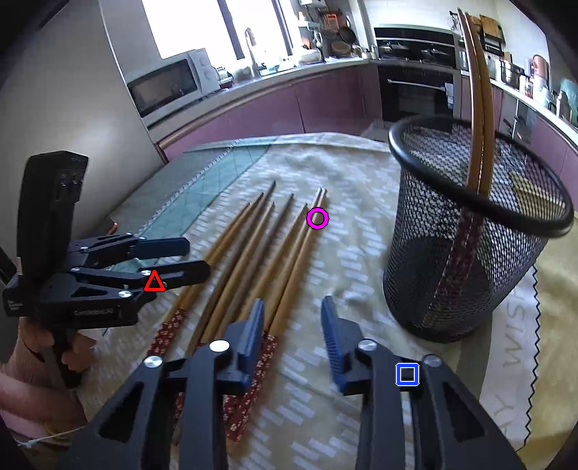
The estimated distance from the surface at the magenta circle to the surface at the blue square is 148mm.
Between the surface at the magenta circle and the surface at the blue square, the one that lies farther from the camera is the surface at the magenta circle.
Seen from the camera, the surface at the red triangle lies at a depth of 123mm.
